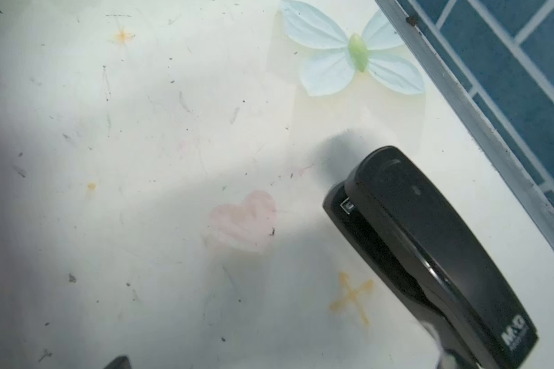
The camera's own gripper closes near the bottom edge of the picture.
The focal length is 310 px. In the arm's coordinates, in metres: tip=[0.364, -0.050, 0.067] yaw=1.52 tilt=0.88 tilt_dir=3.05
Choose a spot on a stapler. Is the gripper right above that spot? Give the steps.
Stapler: at (436, 248)
Going straight down, the gripper lands at: (269, 352)
Gap right in the image ~ 0.069 m
Gap up in the image ~ 0.039 m
Image right, in the arm's axes = (cos(yaw), sin(yaw)) = (cos(1.52), sin(1.52)) = (0.051, 0.999)
Image up, in the arm's axes = (-sin(yaw), cos(yaw)) = (-0.999, 0.051)
Move = gap right * image right + gap up * image up = 0.069 * (0.051, 0.999) + 0.039 * (-0.999, 0.051) = (-0.035, 0.071) m
New position = tip + move = (0.364, -0.050) + (-0.035, 0.071) = (0.329, 0.021) m
Length of the move = sqrt((-0.035)**2 + 0.071**2) = 0.079 m
Lined up (within 0.02 m)? 0.079 >= 0.02, so no
